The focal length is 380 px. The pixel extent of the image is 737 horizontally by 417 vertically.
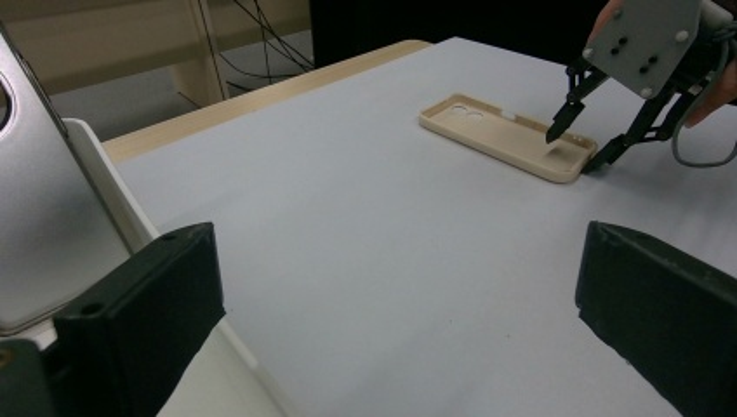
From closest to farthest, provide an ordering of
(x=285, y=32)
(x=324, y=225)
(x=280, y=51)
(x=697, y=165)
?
(x=324, y=225), (x=697, y=165), (x=285, y=32), (x=280, y=51)

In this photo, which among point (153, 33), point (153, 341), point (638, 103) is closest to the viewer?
point (153, 341)

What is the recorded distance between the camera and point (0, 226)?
0.690 ft

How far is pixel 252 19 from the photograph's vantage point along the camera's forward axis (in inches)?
62.41

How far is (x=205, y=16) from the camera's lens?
1.47 metres

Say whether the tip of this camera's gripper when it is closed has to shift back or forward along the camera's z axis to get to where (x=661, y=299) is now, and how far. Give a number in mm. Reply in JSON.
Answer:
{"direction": "back", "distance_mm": 44}

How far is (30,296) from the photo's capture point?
22.5 cm

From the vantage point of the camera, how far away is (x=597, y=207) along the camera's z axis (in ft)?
1.03

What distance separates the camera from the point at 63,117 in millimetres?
1878

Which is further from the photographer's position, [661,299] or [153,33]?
[153,33]

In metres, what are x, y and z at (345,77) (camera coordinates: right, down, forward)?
(-0.035, -0.198, 0.565)

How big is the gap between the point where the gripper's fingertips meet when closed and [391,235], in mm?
175

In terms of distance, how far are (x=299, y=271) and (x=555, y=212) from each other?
0.690 feet

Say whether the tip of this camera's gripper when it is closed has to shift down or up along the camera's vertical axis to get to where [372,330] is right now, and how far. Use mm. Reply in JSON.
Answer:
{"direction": "down", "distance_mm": 66}

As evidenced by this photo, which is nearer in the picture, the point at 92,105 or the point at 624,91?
the point at 624,91

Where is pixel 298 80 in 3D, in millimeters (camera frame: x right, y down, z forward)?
(-104, -191, 561)

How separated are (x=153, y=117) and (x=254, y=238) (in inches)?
74.83

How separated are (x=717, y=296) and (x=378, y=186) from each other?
279mm

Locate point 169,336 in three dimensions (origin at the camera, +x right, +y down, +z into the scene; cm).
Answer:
(-3.7, 2.4, 7.0)

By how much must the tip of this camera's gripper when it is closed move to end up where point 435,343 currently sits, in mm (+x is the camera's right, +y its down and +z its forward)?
(30, 71, 107)

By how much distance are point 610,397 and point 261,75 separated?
2.22m

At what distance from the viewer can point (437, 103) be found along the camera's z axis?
428 mm

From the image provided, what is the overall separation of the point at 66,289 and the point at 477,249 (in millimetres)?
275

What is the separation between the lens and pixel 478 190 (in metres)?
0.33

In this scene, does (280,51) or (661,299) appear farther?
(280,51)

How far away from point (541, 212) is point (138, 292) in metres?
0.30

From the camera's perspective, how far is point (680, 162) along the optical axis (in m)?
0.36
